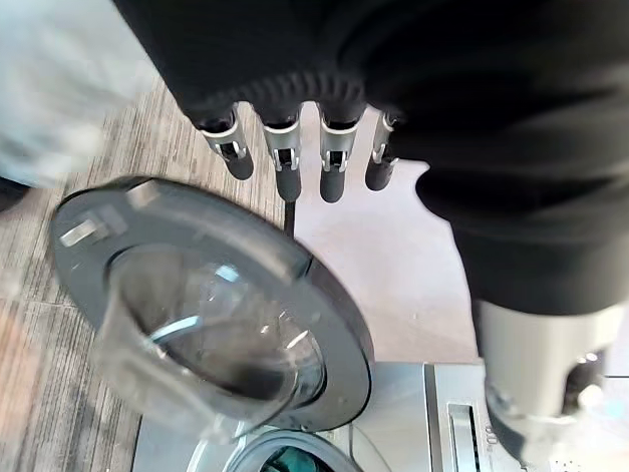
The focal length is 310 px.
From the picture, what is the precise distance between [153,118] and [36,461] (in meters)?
0.741

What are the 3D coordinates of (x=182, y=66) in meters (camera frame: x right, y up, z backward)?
(-0.030, 0.039, -0.075)

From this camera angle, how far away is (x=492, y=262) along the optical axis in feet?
0.225

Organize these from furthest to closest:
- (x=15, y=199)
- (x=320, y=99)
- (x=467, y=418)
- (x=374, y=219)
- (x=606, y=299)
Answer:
(x=374, y=219), (x=15, y=199), (x=467, y=418), (x=320, y=99), (x=606, y=299)

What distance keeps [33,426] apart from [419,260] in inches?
37.24

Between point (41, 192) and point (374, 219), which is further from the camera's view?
point (374, 219)

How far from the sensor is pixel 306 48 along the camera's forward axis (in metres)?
0.066

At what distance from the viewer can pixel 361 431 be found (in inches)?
17.63

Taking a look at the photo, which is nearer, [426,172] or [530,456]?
[426,172]

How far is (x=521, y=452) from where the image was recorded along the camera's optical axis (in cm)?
10.0

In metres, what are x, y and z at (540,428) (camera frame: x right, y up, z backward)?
(0.067, -0.057, -0.088)

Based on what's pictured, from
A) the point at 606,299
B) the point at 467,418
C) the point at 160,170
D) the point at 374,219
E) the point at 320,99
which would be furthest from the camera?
the point at 374,219

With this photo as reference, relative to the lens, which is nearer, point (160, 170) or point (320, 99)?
point (320, 99)

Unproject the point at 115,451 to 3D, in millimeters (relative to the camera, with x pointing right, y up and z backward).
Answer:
(-395, -429, -604)

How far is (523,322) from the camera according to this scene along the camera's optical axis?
0.238 feet

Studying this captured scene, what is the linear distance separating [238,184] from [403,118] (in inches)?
39.67

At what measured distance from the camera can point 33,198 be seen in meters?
0.568

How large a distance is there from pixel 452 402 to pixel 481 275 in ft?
1.401

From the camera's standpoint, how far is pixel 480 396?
40.0cm

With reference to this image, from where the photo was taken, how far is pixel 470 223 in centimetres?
6.5

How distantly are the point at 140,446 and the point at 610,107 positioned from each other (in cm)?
82.5

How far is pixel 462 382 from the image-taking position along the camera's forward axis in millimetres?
414

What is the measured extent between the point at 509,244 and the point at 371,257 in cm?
98.5
